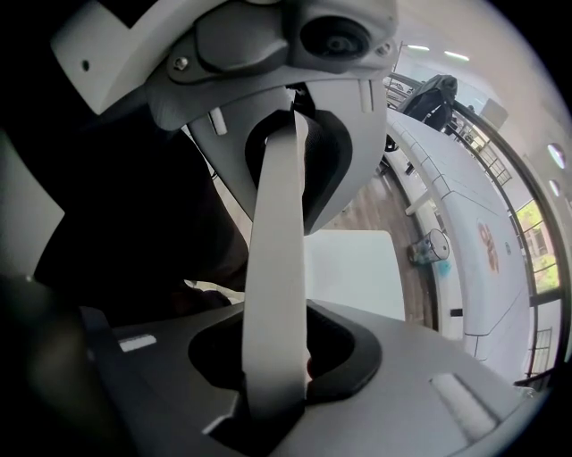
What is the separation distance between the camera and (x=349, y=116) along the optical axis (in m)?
0.046

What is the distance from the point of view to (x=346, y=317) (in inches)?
2.60

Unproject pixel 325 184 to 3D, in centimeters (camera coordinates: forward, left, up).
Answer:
(7.6, -2.3, 2.8)

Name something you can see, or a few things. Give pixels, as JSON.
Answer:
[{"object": "seat", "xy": [353, 269]}]

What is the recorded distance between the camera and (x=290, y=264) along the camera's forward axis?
0.051 m

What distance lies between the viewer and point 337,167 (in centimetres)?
6.9

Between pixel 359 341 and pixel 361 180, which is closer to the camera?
pixel 359 341

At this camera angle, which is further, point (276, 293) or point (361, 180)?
point (361, 180)

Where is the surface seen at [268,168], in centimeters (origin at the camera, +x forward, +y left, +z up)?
(7.5, 1.1, 3.7)

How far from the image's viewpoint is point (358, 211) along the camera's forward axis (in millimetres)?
1043

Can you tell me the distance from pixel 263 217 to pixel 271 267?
0.023 metres

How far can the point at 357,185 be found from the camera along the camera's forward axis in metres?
0.076

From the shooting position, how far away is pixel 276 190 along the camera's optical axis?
0.068 m

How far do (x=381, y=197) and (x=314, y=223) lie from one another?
1.356 meters

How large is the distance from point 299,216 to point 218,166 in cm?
5.1

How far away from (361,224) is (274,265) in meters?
1.120

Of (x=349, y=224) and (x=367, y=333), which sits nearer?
(x=367, y=333)

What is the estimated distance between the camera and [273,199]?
2.56 inches
